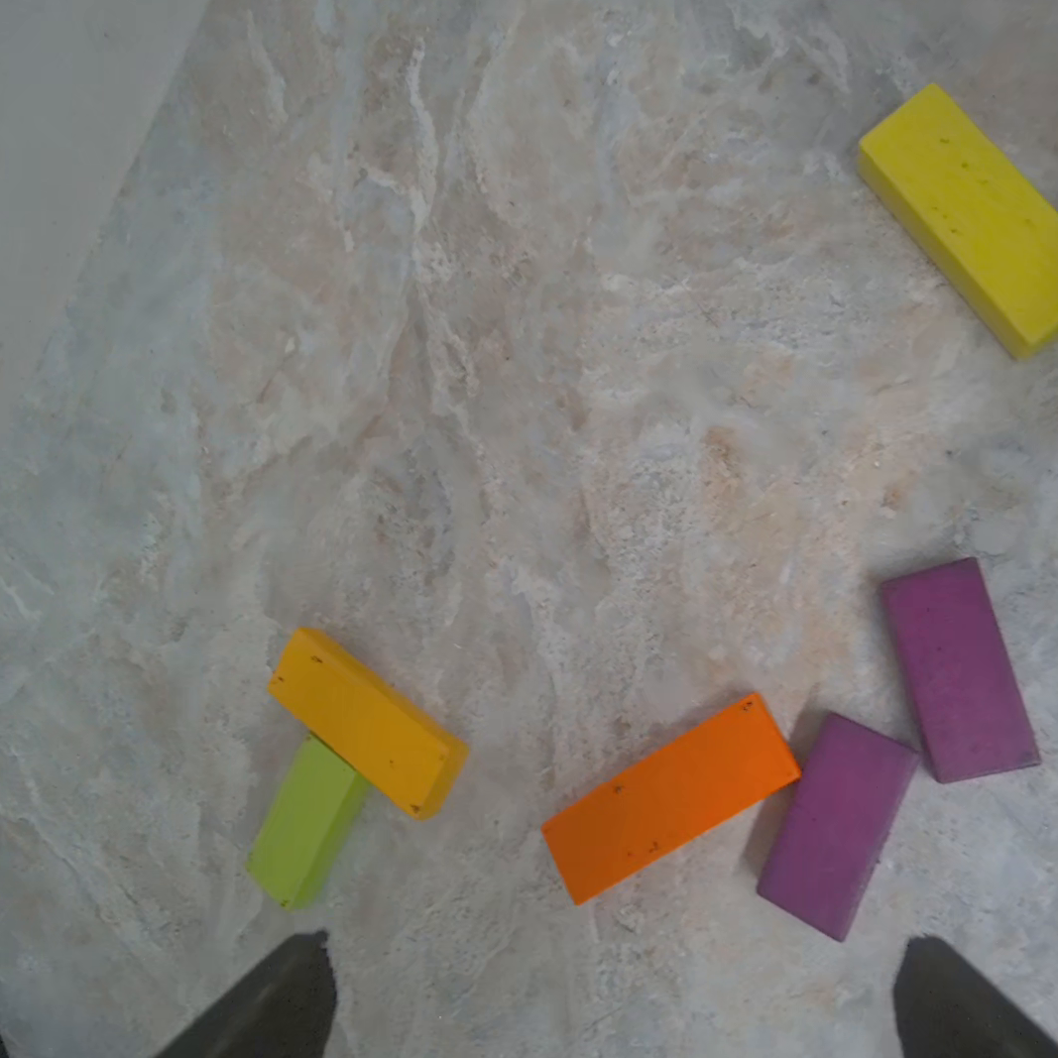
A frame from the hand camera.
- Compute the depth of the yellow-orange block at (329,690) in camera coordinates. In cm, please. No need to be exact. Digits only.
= 27
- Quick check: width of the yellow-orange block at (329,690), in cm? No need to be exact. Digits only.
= 3
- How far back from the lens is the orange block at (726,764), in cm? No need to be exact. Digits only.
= 22
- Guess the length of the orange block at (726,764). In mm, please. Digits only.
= 87
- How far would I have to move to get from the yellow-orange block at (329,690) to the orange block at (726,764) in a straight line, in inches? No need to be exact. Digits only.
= 6
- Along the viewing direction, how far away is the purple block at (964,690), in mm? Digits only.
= 195
